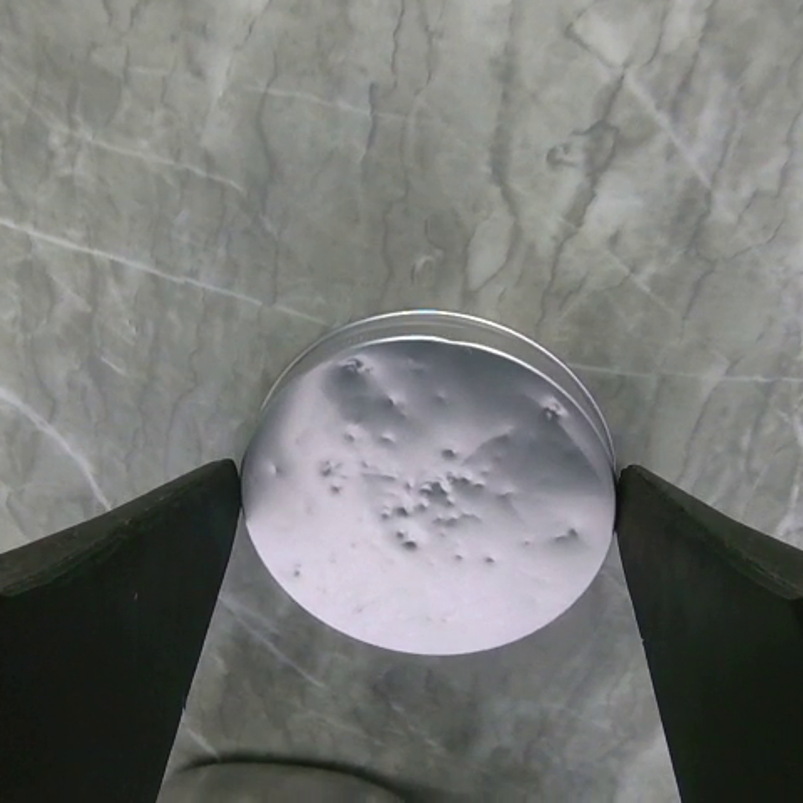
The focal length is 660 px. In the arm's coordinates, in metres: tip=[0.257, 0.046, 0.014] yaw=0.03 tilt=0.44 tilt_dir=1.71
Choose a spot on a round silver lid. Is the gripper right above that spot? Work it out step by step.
Round silver lid: pixel (429, 480)
Going straight down, the gripper lands at: (421, 479)
Gap right in the picture: about 0.003 m
Gap up in the picture: about 0.007 m
Picture right, in the arm's axes = (cos(yaw), sin(yaw)) = (cos(0.03), sin(0.03)) = (1.000, 0.030)
Picture up, in the arm's axes = (-sin(yaw), cos(yaw)) = (-0.030, 1.000)
Move = gap right * picture right + gap up * picture up = 0.003 * (1.000, 0.030) + 0.007 * (-0.030, 1.000) = (0.003, 0.007) m
Target = tip + move = (0.257, 0.046) + (0.003, 0.007) = (0.260, 0.053) m
Length of the move = sqrt(0.003^2 + 0.007^2) = 0.008 m
Lined up (within 0.02 m)? 0.008 < 0.02, so yes
